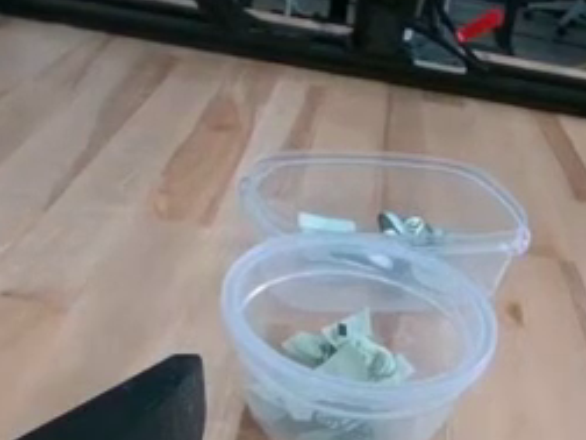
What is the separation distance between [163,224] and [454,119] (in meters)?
0.316

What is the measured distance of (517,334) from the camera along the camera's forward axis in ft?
1.238

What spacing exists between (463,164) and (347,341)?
0.293 m

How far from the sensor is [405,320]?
1.182ft

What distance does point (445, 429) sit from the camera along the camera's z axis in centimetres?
30.9

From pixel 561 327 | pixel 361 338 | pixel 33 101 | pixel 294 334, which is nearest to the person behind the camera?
pixel 361 338

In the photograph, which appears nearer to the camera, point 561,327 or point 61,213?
point 561,327

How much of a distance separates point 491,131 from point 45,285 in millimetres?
407

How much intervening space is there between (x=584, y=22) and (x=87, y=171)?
346.1 cm

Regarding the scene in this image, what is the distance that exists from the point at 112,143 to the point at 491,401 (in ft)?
1.018

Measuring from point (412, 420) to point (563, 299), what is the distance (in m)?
0.178

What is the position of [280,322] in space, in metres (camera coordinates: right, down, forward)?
(-0.005, 0.049, 0.362)

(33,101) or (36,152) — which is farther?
(33,101)

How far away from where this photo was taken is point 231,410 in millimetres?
306

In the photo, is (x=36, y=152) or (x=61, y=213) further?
(x=36, y=152)

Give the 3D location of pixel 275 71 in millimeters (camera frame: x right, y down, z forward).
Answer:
(-13, -133, 697)

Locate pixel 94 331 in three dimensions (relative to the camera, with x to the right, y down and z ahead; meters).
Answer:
(-0.086, 0.050, 0.342)

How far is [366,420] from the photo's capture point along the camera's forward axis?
269 mm

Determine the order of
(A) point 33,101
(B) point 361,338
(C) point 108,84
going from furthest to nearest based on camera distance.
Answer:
(C) point 108,84, (A) point 33,101, (B) point 361,338

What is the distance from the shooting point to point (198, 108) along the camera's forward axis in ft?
1.944

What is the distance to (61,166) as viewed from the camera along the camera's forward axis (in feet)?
1.571

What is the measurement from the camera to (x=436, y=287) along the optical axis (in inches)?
13.04

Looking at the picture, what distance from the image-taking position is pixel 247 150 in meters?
0.538
